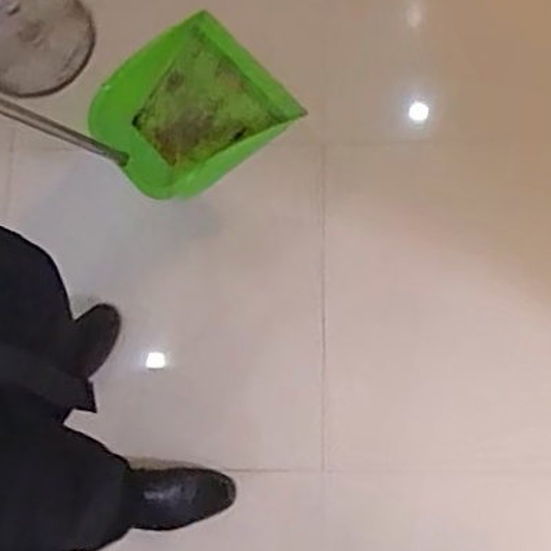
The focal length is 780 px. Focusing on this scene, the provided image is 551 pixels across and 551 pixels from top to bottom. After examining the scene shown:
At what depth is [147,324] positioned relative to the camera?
1392 millimetres

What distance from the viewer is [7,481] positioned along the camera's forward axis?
59.9cm

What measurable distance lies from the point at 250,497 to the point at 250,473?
1.60 inches

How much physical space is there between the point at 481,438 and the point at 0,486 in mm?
903

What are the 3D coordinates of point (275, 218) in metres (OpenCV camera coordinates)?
(0.000, -0.102, 1.440)

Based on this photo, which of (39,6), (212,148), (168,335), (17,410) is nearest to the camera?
(17,410)

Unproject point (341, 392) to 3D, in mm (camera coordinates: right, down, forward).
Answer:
(115, 208, 1362)

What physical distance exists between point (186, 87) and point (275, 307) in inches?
16.38

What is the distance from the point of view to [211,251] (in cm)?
143.7

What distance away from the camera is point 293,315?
1415 mm

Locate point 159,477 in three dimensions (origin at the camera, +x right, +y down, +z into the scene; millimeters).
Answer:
(-191, 335, 1269)

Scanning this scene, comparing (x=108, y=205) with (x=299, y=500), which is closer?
(x=299, y=500)

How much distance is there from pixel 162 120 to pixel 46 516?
27.83 inches

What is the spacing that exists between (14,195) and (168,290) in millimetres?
317

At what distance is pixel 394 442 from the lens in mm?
1311

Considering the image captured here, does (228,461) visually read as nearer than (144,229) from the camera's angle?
Yes

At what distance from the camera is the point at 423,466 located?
1.284 metres

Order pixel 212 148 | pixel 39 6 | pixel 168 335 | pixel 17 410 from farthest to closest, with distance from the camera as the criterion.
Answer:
pixel 39 6, pixel 168 335, pixel 212 148, pixel 17 410

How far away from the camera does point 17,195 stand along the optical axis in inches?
55.35

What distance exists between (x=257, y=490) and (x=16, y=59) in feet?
2.929

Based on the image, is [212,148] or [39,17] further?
[39,17]

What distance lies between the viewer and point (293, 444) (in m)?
1.319

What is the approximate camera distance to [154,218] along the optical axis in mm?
1445
